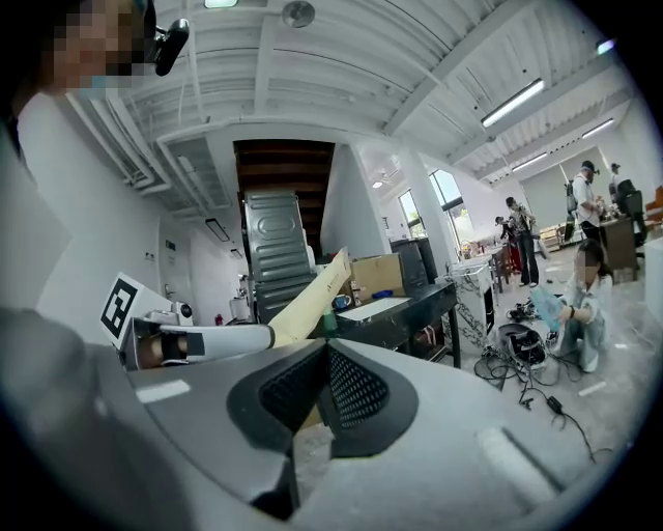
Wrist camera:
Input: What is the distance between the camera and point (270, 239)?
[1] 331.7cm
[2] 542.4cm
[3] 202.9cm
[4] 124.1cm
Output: 4
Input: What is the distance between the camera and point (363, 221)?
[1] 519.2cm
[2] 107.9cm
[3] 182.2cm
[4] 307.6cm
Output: 3
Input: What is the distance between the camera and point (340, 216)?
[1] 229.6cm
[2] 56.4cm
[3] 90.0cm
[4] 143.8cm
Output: 1
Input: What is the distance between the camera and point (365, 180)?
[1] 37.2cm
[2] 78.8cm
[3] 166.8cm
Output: 3
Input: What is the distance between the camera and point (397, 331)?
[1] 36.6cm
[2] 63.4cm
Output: 2
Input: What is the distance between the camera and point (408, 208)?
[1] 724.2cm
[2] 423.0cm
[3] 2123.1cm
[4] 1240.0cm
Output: 1
